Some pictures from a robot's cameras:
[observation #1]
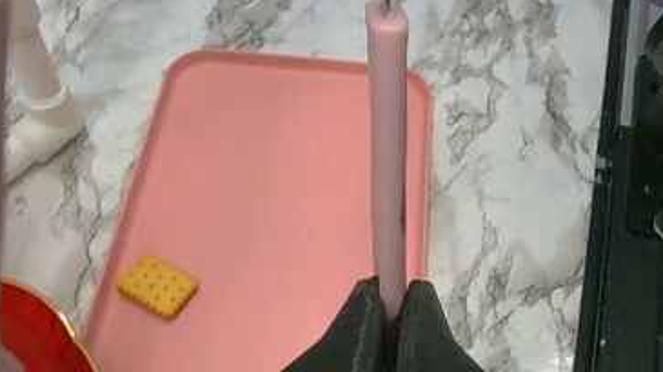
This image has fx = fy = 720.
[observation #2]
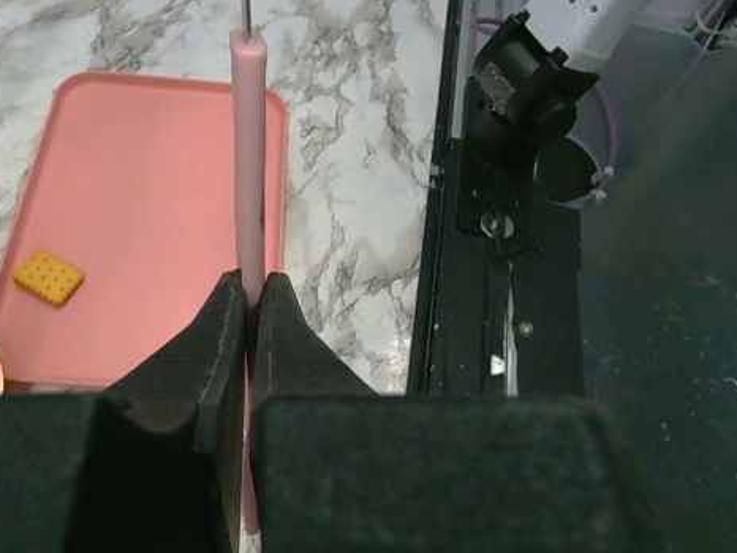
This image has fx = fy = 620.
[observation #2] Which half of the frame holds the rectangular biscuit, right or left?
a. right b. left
b
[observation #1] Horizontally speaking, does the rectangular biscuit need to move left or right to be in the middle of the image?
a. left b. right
b
